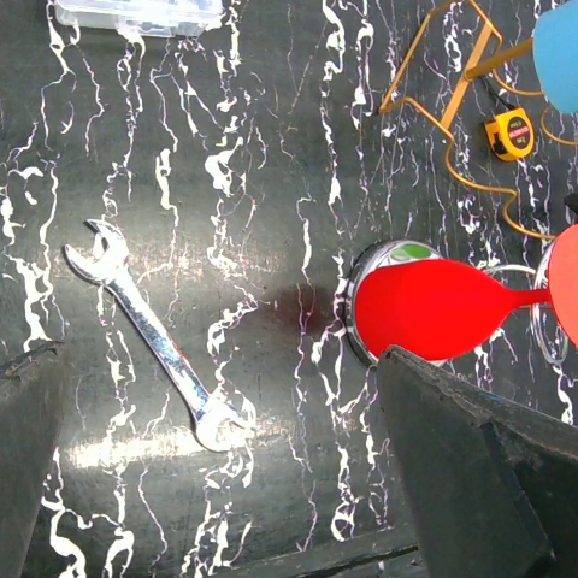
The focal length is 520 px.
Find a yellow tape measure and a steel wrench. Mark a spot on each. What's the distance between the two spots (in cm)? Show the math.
Yellow tape measure: at (511, 129), depth ≈ 61.4 cm
Steel wrench: at (106, 271), depth ≈ 42.0 cm
Difference in the image plane ≈ 46.9 cm
Depth difference = 61.4 - 42.0 = 19.4 cm
Distance = √(difference in the image plane² + depth difference²) = √(46.9² + 19.4²) = 50.8 cm
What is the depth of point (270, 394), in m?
0.480
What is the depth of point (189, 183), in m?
0.459
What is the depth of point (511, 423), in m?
0.088
